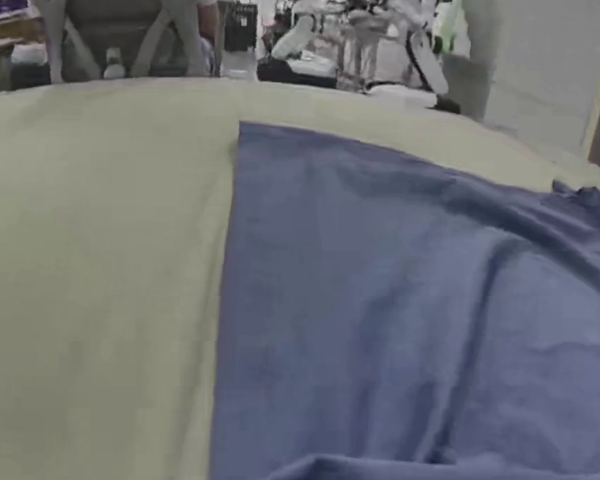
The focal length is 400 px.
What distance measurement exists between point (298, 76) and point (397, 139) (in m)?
3.147

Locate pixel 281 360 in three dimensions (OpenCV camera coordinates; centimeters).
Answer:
(-0.7, 5.0, 16.1)

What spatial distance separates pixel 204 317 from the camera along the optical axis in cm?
17.7

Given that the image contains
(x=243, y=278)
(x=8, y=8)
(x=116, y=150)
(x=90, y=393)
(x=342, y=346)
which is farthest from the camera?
(x=8, y=8)

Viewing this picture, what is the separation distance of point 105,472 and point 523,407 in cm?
21.0

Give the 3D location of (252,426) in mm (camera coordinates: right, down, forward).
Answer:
(-15, 66, 131)

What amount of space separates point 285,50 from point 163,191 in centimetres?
359.1

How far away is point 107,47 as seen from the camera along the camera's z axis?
91.8 centimetres

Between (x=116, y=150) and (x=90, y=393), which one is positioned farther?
(x=116, y=150)

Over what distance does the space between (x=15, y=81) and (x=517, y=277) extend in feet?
5.180

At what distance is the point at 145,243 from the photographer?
226 mm

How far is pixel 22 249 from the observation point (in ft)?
0.674

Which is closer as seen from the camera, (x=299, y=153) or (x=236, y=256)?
(x=236, y=256)

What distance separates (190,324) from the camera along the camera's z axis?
0.171m

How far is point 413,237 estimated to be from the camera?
28.4 centimetres

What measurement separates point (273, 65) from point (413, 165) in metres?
3.377

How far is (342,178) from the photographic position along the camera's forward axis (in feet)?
1.158

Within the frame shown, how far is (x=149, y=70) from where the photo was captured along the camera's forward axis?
99.6cm

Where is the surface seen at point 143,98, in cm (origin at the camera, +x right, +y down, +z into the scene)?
(-25.7, -26.5, 66.0)

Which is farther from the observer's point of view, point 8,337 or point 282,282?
point 282,282

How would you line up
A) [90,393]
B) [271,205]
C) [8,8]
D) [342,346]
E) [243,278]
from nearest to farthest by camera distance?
[90,393] → [342,346] → [243,278] → [271,205] → [8,8]

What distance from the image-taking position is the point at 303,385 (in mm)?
152

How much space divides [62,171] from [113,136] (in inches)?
4.56
